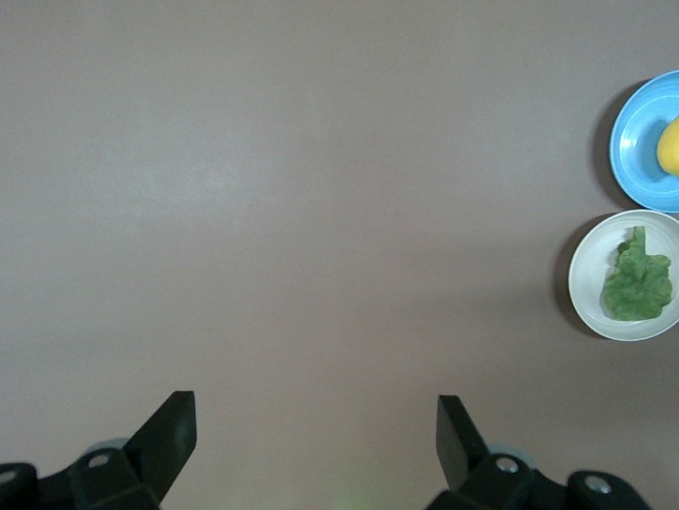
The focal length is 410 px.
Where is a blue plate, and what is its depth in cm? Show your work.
Location: (636, 149)
Opposite edges: (643, 85), (643, 206)
Apparent size = 206 - 85 = 121 px
Actual size ~ 16.9 cm
Depth = focal length * actual size / apparent size = 410 * 16.9 / 121 = 57.3 cm
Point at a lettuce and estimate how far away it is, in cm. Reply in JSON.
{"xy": [637, 281], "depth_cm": 61.1}
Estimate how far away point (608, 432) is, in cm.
66.5
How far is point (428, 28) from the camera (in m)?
0.582
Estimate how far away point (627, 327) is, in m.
0.629
